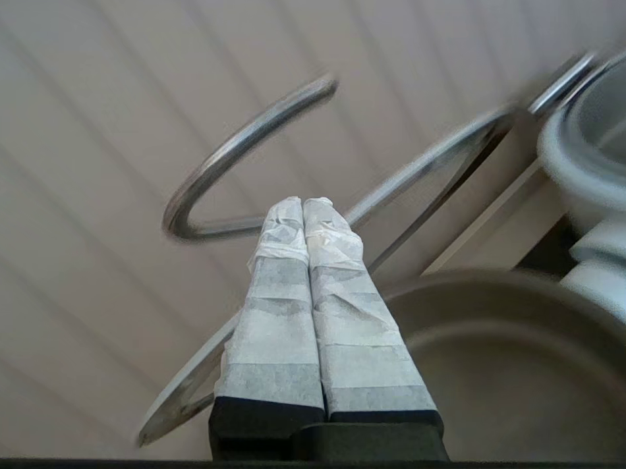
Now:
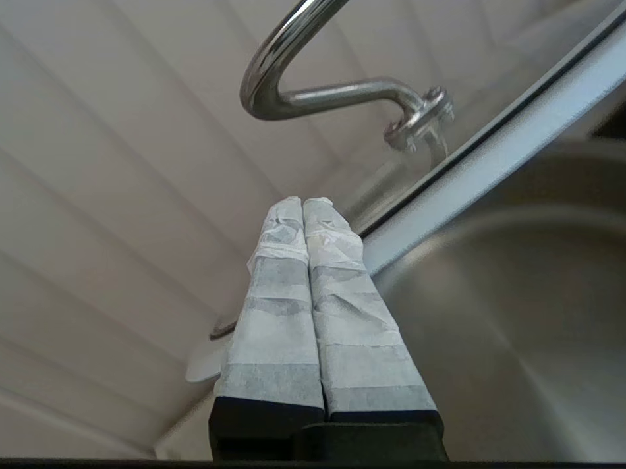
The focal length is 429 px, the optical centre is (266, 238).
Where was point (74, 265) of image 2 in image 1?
[57, 363]
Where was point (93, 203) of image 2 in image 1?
[80, 306]
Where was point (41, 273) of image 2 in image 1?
[25, 371]
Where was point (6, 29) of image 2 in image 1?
[20, 165]
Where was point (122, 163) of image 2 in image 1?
[108, 271]
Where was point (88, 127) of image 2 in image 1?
[81, 241]
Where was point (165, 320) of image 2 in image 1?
[139, 415]
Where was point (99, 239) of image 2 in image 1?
[82, 339]
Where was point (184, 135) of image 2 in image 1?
[165, 247]
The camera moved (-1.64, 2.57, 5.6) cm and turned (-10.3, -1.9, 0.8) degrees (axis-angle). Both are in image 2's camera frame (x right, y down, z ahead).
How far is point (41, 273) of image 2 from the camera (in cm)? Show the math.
In image 1: (25, 371)
Lens distortion: small
Without the rotation = (25, 371) rotated by (10.3, 1.9, -0.8) degrees = (53, 292)
Shift in y = 292 - 273 = 19 px
Pixels from centre = 292 - 238 = 54 px
Depth = (focal length × move down - pixels from centre × move ahead) / shift = (429 × 2.57 - 54 × 5.6) / 19 = (1102.53 - 302.4) / 19 = 800.13 / 19 = 42.1 cm
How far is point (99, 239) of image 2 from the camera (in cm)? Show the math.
In image 1: (82, 339)
Lens distortion: small
Without the rotation = (82, 339) rotated by (10.3, 1.9, -0.8) degrees = (104, 262)
Shift in y = 262 - 239 = 23 px
Pixels from centre = 262 - 238 = 24 px
Depth = (focal length × move down - pixels from centre × move ahead) / shift = (429 × 2.57 - 24 × 5.6) / 23 = (1102.53 - 134.4) / 23 = 968.13 / 23 = 42.1 cm
